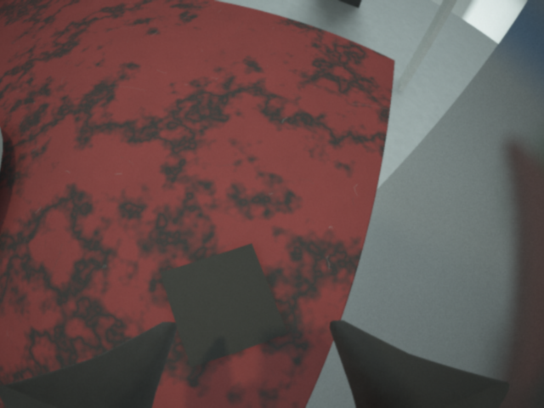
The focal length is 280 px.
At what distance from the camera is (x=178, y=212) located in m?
0.20

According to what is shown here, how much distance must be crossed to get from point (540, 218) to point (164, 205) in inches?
11.60

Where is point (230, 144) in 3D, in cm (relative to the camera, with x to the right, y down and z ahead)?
(-3.5, -5.0, 23.4)

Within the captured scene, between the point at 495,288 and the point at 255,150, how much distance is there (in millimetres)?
237

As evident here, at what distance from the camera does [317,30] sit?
342 millimetres

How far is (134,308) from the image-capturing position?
0.549ft

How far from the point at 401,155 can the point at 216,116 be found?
4.323ft

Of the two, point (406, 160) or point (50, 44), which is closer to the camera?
point (50, 44)

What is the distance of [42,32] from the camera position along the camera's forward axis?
0.943 feet

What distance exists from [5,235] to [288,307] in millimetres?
246

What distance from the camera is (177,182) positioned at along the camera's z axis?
0.21 meters

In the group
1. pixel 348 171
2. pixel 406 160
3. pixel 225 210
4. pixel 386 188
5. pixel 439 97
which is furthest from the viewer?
pixel 439 97

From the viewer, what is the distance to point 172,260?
0.611 ft

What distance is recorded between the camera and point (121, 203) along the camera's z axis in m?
0.20

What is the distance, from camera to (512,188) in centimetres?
19.4

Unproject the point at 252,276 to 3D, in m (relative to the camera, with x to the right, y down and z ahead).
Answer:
(-0.013, 0.050, 0.188)

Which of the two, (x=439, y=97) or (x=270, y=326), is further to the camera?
(x=439, y=97)
